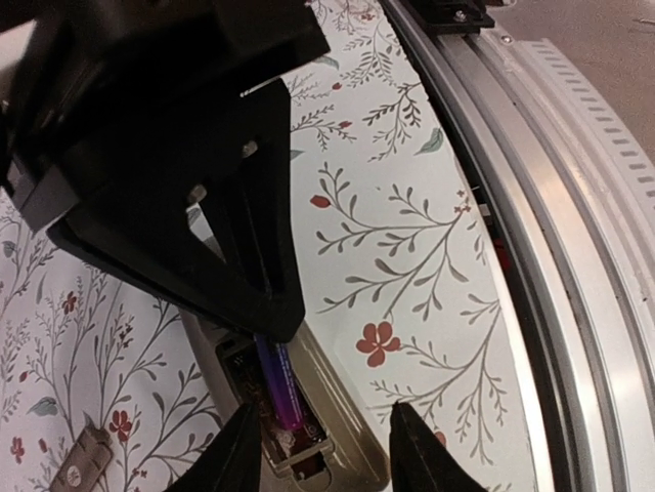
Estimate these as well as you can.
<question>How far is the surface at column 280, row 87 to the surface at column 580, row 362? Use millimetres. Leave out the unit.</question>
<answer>161</answer>
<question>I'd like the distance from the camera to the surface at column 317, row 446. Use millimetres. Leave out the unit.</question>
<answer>106</answer>
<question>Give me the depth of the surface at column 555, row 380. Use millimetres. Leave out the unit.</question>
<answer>126</answer>
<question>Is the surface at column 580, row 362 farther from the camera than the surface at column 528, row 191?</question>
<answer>No</answer>
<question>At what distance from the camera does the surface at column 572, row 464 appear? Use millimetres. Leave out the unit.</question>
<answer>104</answer>
